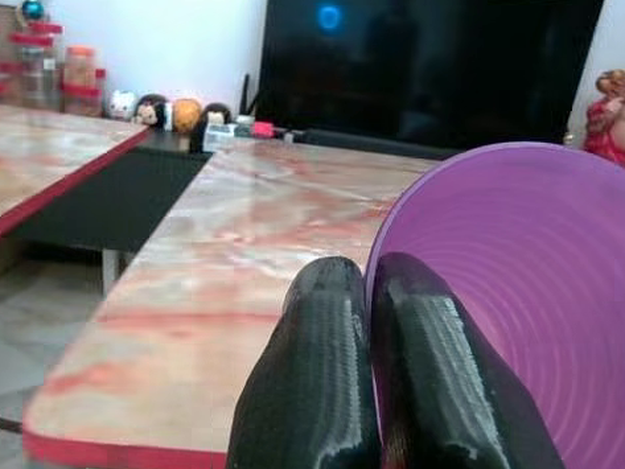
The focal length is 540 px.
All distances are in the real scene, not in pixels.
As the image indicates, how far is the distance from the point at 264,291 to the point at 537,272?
0.305m

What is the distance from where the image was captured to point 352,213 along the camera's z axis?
0.654m

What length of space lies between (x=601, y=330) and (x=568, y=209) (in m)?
0.031

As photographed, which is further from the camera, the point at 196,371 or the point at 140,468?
the point at 196,371

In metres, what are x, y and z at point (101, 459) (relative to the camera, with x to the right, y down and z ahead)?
(-0.103, 0.109, 0.257)

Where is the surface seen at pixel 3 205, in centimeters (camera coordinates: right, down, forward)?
(-30.2, -2.8, 52.2)

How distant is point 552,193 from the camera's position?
11.8cm

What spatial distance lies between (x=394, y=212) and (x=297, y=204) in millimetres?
556

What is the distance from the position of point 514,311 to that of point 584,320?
0.019 metres

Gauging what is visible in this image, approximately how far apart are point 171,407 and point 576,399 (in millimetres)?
212

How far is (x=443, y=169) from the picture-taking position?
0.349 feet

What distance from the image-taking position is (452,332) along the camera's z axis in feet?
0.222

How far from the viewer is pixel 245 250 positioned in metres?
0.497

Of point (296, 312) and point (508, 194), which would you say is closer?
point (296, 312)

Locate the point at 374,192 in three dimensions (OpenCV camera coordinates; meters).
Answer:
(0.090, -0.060, 0.771)

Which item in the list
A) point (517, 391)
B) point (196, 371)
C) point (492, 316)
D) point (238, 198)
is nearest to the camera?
point (517, 391)

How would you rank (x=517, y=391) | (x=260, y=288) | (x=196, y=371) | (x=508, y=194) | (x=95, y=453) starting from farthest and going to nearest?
(x=260, y=288) → (x=196, y=371) → (x=95, y=453) → (x=508, y=194) → (x=517, y=391)

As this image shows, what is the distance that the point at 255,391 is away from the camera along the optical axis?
2.55 inches

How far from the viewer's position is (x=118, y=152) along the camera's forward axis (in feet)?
2.834

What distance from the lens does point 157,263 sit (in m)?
0.445

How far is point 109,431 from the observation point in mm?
257

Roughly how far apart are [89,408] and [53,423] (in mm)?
17
